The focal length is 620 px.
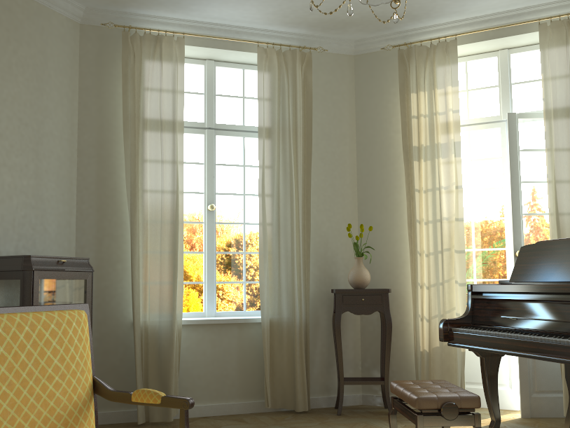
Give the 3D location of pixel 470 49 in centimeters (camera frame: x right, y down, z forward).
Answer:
(178, -158, 606)

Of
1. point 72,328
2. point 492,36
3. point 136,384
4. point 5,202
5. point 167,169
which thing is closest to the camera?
point 72,328

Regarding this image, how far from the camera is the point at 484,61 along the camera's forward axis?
616cm

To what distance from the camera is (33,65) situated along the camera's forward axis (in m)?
5.00

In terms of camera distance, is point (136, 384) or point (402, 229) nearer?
point (136, 384)

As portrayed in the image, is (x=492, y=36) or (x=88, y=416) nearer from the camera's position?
(x=88, y=416)

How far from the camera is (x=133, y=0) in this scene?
5324mm

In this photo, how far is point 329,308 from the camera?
6.01 meters

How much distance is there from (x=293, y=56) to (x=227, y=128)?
95 centimetres

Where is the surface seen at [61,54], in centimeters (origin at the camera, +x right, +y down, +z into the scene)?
(-191, -136, 528)

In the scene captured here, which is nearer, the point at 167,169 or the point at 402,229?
the point at 167,169

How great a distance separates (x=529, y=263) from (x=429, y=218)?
5.41 ft

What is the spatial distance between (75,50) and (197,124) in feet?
4.28

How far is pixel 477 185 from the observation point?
6069 mm

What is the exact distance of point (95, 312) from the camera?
5279mm

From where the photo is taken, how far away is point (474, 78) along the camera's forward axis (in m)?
6.18

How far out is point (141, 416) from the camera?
5095mm

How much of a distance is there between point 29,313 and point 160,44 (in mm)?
3585

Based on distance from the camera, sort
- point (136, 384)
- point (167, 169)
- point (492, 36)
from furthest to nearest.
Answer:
point (492, 36) → point (167, 169) → point (136, 384)

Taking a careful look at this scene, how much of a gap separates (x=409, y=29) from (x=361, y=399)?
11.8ft

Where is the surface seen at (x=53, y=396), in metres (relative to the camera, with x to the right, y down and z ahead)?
(-0.94, 0.74, 2.48)

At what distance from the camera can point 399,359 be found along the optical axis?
590 cm

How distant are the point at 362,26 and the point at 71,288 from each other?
3.58m
